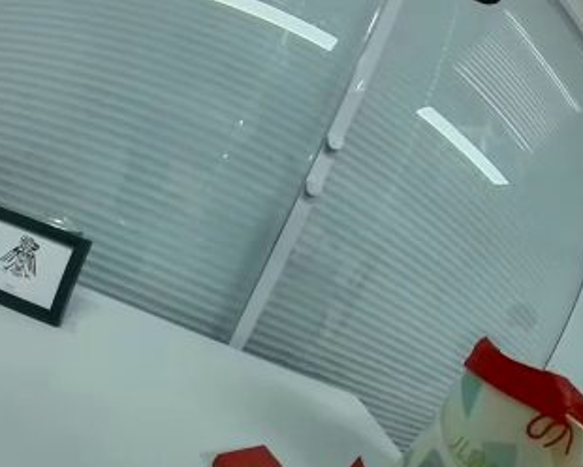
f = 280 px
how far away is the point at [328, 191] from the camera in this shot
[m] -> 0.551 m
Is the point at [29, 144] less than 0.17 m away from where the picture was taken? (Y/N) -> N
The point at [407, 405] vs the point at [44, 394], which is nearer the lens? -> the point at [44, 394]
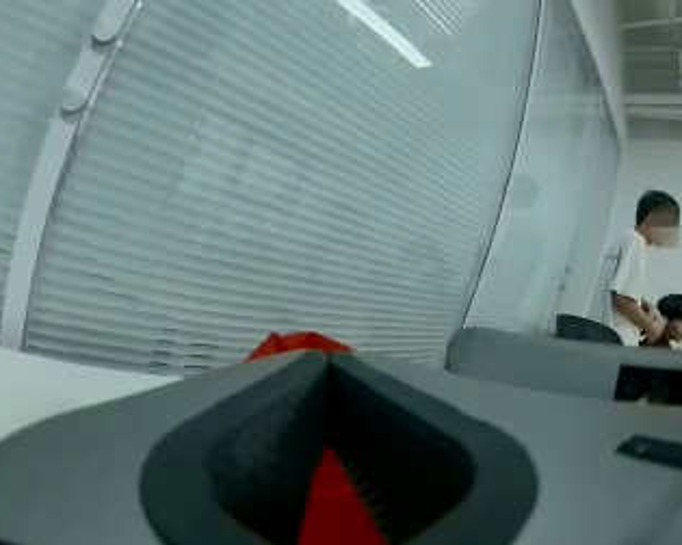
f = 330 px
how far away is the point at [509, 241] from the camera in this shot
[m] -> 1.024 m
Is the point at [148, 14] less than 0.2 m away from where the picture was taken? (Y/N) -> N
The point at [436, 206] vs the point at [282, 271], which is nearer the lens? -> the point at [282, 271]
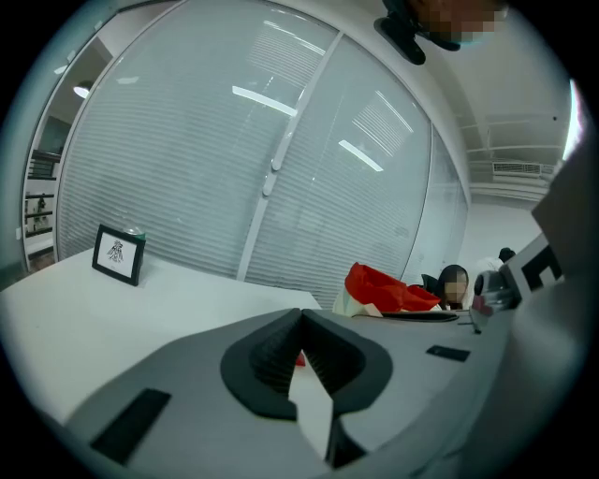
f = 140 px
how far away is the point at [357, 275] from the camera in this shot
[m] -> 0.216 m
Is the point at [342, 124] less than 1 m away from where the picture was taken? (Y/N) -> Y
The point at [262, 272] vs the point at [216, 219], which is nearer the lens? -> the point at [216, 219]
